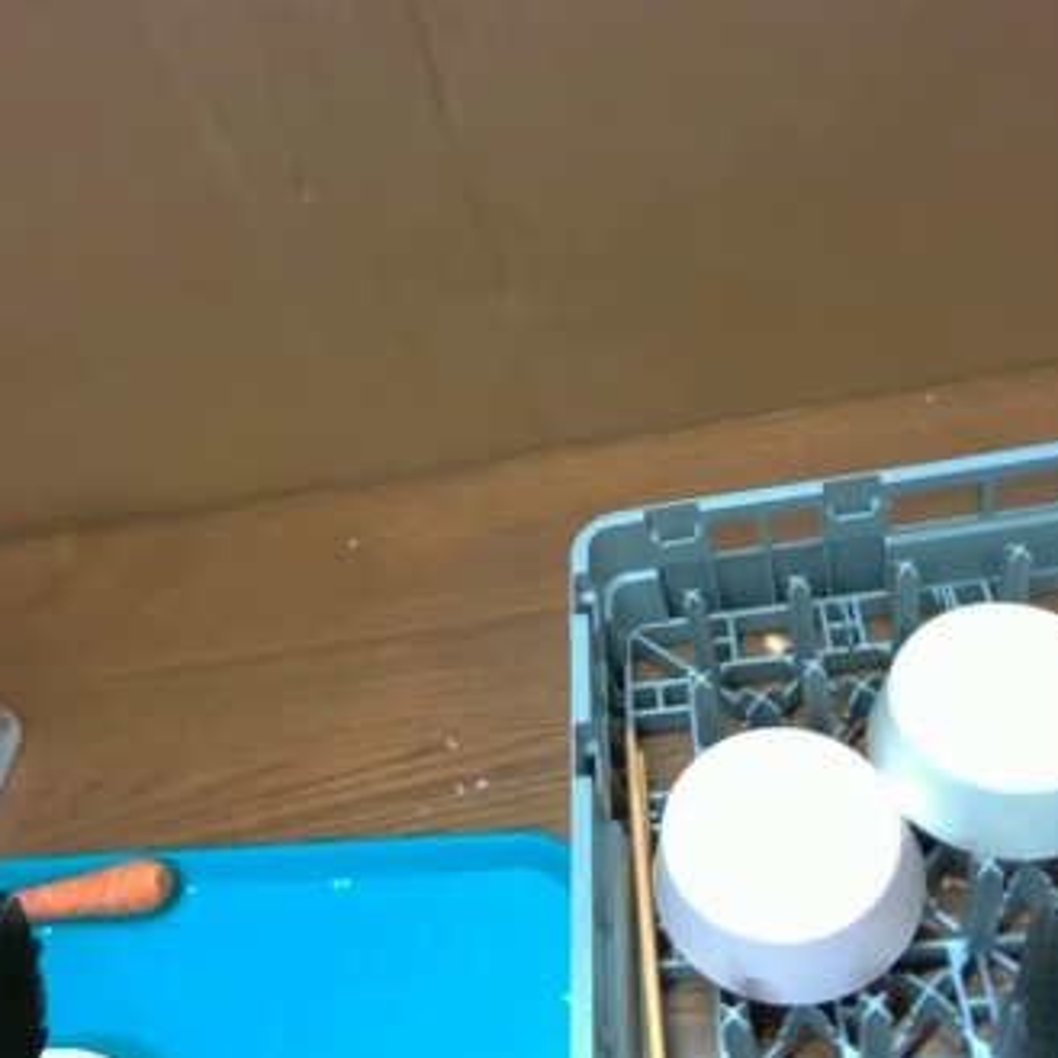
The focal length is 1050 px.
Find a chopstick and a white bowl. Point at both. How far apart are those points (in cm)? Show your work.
Chopstick: at (638, 757), depth ≈ 56.0 cm
White bowl: at (786, 860), depth ≈ 42.3 cm
Difference across the image ≈ 4.9 cm
Depth difference = 56.0 - 42.3 = 13.7 cm
Straight-line distance = sqrt(difference across the image^2 + depth difference^2) = sqrt(4.9^2 + 13.7^2) = 14.5 cm
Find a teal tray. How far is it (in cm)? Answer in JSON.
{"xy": [329, 1008], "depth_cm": 53.0}
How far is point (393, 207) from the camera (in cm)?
64.8
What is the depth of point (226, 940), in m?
0.571
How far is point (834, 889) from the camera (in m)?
0.412
